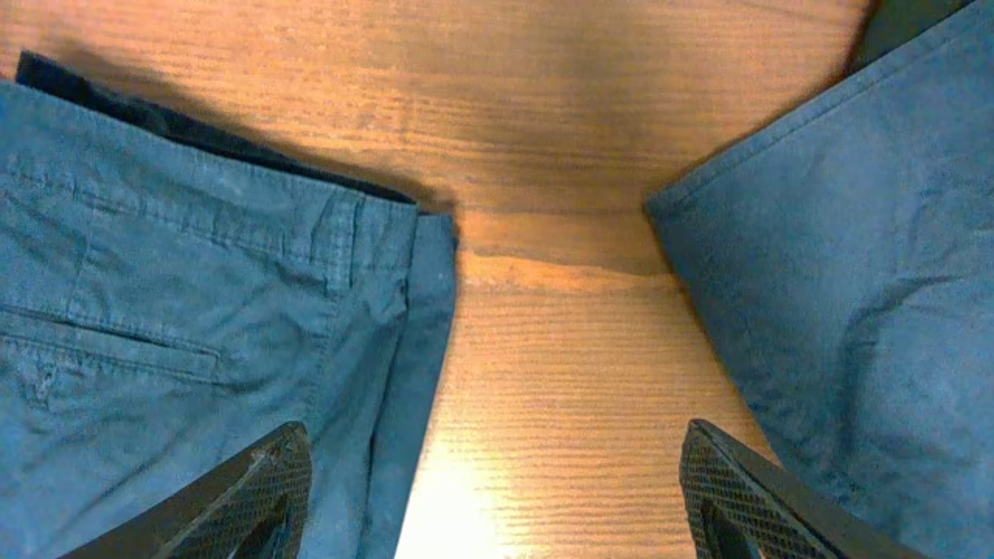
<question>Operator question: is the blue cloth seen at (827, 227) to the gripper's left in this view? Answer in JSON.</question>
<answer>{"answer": false}</answer>
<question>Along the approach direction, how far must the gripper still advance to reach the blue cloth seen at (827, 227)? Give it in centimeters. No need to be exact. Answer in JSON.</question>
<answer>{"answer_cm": 22}</answer>
